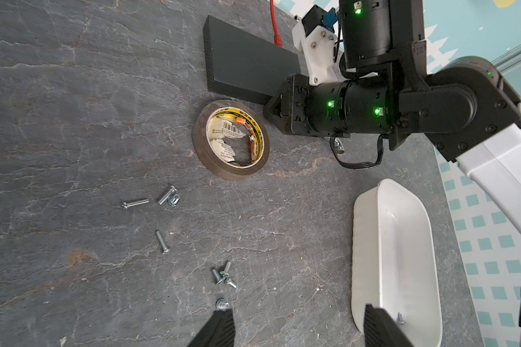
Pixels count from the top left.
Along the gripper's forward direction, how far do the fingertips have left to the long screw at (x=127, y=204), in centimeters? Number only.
14.7
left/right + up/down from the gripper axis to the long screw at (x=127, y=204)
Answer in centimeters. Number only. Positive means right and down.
-16.5, 3.8
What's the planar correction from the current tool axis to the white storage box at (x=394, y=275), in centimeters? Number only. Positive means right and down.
18.6, 26.1
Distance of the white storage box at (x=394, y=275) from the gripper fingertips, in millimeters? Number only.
424
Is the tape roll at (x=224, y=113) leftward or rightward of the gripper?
left
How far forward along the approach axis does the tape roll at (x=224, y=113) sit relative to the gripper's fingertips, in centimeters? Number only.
26.8
